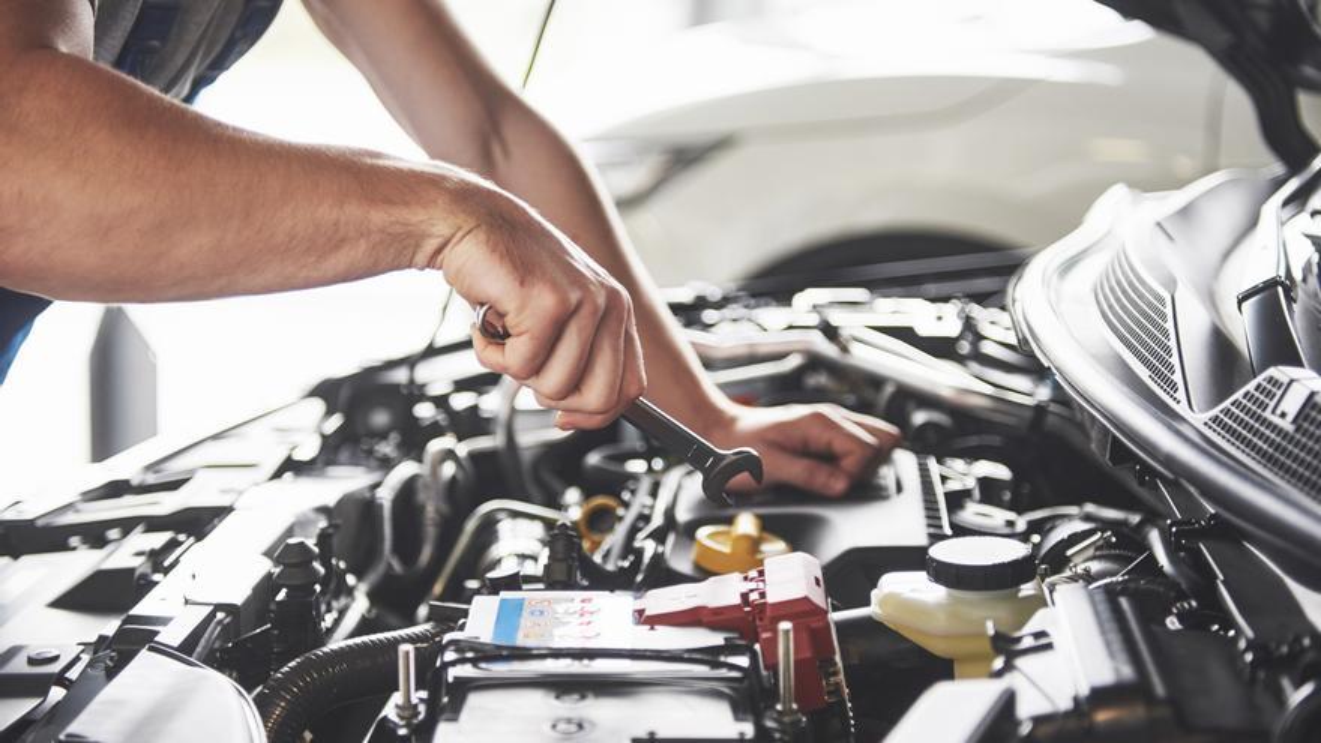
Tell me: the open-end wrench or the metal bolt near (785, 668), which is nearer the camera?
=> The metal bolt, it seems.
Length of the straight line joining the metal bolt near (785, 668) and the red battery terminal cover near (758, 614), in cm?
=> Straight line: 9.9 cm.
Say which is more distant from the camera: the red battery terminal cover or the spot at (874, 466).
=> That would be the spot at (874, 466).
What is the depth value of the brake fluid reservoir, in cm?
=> 114.8 cm or so.
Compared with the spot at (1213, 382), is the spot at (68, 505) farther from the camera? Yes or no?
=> yes
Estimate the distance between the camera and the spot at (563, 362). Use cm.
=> Maybe 115.6 cm.
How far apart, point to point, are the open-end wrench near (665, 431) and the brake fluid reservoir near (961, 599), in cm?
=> Straight line: 20.6 cm.
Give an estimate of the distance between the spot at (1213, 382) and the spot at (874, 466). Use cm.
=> I get 33.6 cm.
